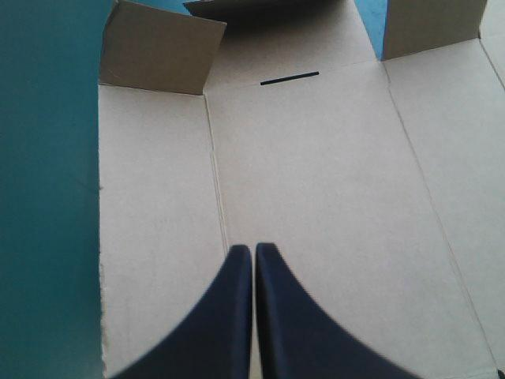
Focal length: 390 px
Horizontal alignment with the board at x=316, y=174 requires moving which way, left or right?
I'd say right.
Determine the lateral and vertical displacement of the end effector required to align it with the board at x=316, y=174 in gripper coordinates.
Move 60 mm right and 55 mm down.
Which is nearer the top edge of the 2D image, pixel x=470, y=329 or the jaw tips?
The jaw tips are closer to the top edge than pixel x=470, y=329.
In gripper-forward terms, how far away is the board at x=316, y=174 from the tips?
222 mm.
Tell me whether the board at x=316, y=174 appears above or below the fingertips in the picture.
In the picture, the board at x=316, y=174 is above the fingertips.
